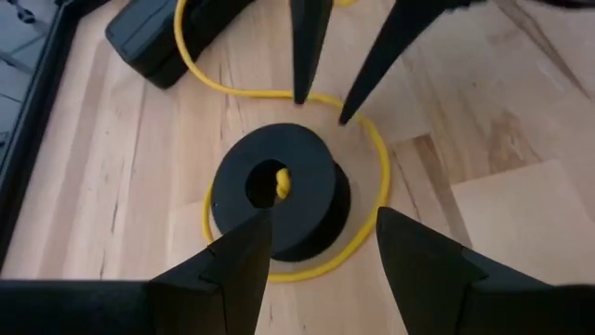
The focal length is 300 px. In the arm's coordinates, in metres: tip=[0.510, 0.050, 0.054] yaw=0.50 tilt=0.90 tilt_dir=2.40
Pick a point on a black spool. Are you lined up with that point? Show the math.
Black spool: at (282, 145)
Going straight down, the gripper lands at: (358, 252)
Offset right in the picture ≈ -0.026 m
Offset up in the picture ≈ 0.048 m
Picture right, in the arm's axes = (cos(yaw), sin(yaw)) = (cos(0.50), sin(0.50)) = (0.878, 0.479)
Picture up, in the arm's axes = (-sin(yaw), cos(yaw)) = (-0.479, 0.878)
Move = offset right × picture right + offset up × picture up = -0.026 × (0.878, 0.479) + 0.048 × (-0.479, 0.878) = (-0.046, 0.030) m
Target = tip + move = (0.510, 0.050) + (-0.046, 0.030) = (0.464, 0.080) m
Length of the move = √((-0.046)² + 0.030²) = 0.055 m
Lined up (within 0.02 m)? 0.055 ≥ 0.02, so no
